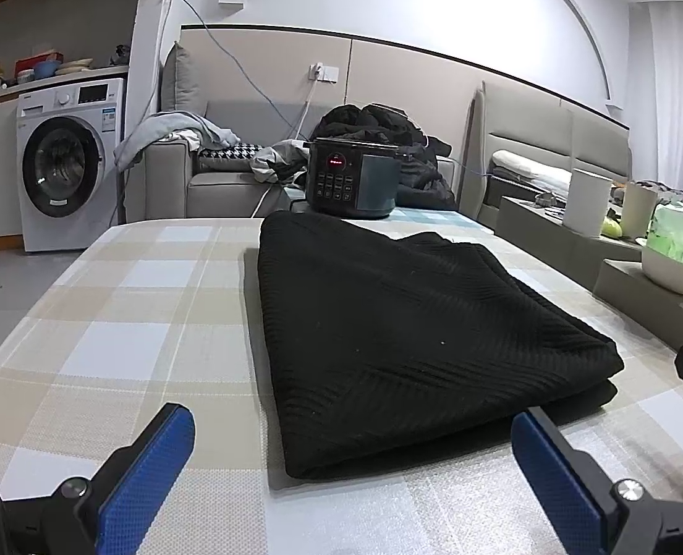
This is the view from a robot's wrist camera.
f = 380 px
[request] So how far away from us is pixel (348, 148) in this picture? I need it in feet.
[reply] 3.6 feet
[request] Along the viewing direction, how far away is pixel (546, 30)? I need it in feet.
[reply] 8.9 feet
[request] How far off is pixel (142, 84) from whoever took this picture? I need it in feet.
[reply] 5.3 feet
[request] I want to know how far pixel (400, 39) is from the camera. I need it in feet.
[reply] 8.3 feet
